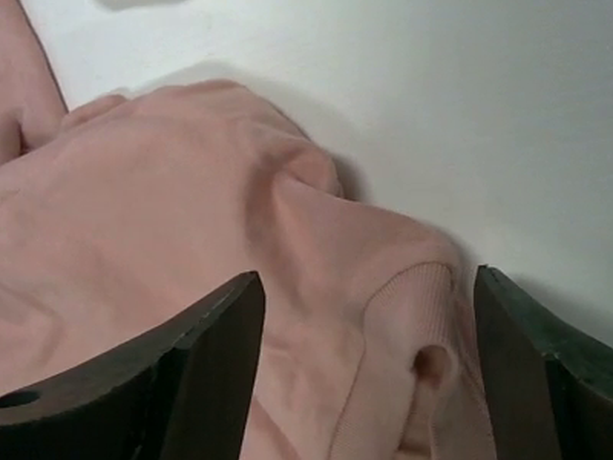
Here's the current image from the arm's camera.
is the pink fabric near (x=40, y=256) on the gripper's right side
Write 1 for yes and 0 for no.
0
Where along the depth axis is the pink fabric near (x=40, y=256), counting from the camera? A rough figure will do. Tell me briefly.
That's 0.24 meters.
